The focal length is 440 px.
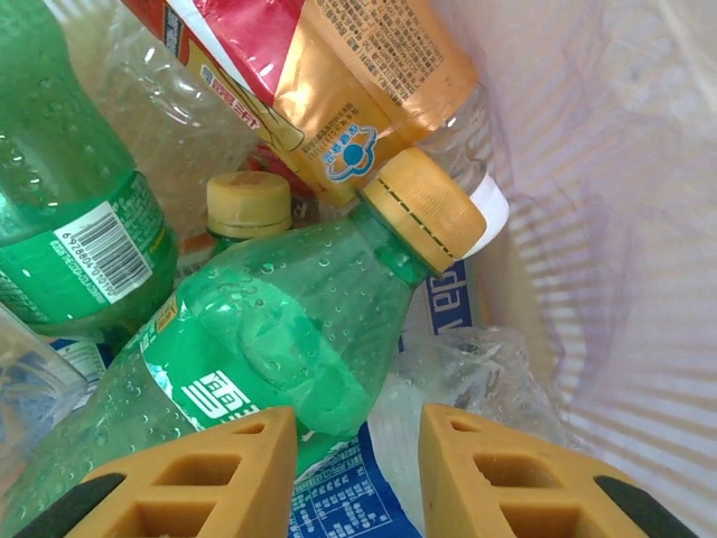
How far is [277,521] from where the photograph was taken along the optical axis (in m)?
0.075

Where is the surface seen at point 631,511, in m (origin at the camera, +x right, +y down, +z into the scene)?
(0.035, 0.031, 0.055)

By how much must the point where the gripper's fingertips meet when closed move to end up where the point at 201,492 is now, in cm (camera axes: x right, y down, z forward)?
(-2.2, -0.3, -3.4)

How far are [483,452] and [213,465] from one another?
0.044 meters

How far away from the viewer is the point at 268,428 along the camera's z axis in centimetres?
7.9

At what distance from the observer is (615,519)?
54 millimetres

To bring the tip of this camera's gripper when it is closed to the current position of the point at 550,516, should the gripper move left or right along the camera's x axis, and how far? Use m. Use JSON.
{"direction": "right", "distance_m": 0.025}

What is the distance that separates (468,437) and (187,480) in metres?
0.047

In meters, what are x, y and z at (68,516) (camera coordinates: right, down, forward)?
(-0.036, 0.031, 0.054)

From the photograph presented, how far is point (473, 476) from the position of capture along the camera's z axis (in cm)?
6.3

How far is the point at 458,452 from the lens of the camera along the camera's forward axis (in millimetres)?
71

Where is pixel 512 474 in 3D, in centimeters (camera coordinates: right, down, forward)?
(2.6, 3.4, 7.2)

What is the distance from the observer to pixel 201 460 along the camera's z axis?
7.2 centimetres

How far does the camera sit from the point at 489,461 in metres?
0.071

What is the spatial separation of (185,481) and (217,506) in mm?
18

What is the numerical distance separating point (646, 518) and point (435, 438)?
1.27 inches

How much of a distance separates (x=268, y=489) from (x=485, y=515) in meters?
0.033

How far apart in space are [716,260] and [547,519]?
0.685 feet

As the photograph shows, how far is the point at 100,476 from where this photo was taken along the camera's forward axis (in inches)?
2.48

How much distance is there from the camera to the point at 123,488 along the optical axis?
2.37 inches
